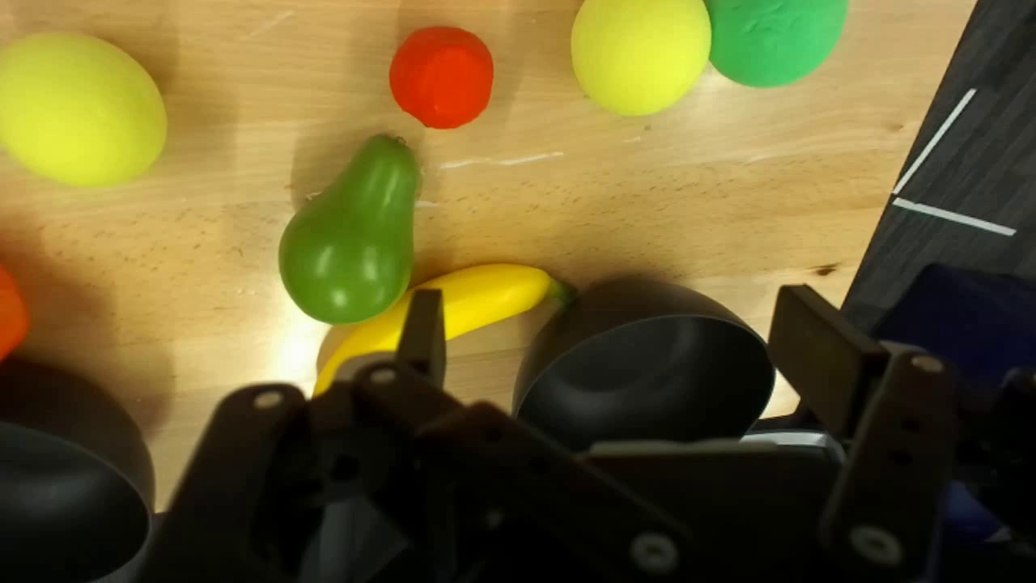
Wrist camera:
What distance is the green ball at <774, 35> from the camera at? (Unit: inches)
approx. 9.9 in
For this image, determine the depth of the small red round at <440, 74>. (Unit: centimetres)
approx. 25.1 cm
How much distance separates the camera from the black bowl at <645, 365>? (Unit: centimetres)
approx. 42.0 cm
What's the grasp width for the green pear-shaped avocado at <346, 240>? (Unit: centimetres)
approx. 5.7 cm
